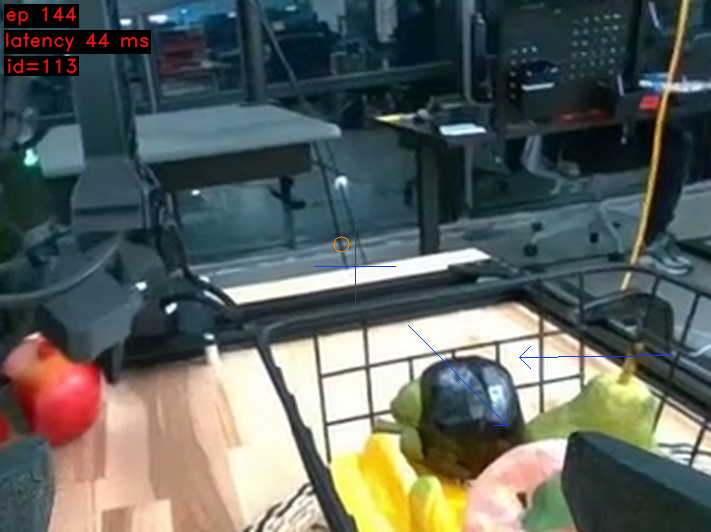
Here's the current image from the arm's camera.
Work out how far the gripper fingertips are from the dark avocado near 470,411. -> approx. 241 mm
